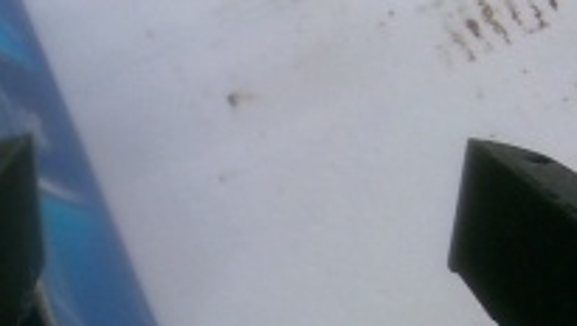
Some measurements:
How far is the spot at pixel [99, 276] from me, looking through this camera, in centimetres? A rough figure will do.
~23 cm
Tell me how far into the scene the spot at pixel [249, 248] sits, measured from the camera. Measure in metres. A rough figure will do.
~0.32 m
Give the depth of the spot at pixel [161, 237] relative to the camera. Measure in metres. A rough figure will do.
~0.32 m
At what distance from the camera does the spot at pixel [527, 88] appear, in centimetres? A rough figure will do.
~35 cm
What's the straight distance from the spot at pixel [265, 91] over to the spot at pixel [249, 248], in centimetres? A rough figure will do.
~8 cm
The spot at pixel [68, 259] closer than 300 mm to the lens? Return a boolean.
true
